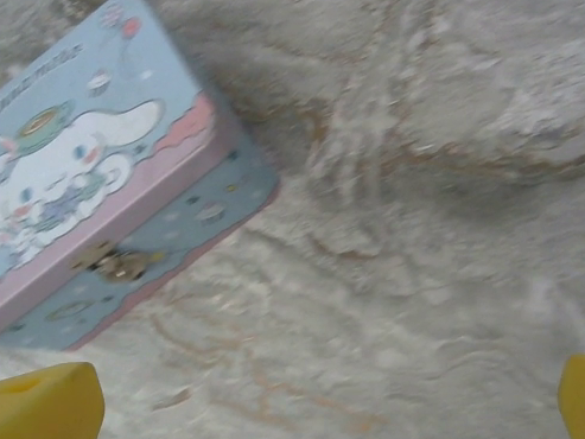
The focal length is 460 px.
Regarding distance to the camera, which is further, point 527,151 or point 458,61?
point 458,61

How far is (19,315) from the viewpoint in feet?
0.760

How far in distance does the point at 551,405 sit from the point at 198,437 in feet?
0.550

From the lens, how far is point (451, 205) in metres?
0.227

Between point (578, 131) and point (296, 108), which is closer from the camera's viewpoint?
point (578, 131)

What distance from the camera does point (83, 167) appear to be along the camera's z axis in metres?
0.227

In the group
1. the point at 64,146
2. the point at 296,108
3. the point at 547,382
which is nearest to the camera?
the point at 547,382

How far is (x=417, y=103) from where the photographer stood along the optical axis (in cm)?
25.3

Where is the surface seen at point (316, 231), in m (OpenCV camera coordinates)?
(0.013, 0.007, 0.252)

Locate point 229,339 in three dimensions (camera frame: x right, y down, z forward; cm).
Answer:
(-3.3, 6.4, 25.2)

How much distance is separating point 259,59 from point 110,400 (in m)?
0.226

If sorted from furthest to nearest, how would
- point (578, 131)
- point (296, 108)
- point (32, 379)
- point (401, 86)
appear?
point (296, 108)
point (401, 86)
point (578, 131)
point (32, 379)

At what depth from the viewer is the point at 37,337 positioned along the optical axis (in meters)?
0.257

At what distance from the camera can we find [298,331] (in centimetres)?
23.8

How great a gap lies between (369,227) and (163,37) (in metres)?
0.143

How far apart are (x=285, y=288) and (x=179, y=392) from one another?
7.9cm

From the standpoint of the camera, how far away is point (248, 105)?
0.299 metres

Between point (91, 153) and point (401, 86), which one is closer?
point (91, 153)

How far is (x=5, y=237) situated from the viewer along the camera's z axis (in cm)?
23.2

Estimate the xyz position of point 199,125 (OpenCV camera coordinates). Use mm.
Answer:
(-41, -42, 207)

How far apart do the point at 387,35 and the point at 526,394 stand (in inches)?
8.24

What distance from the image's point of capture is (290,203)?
264 mm

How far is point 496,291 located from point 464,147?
0.076 meters
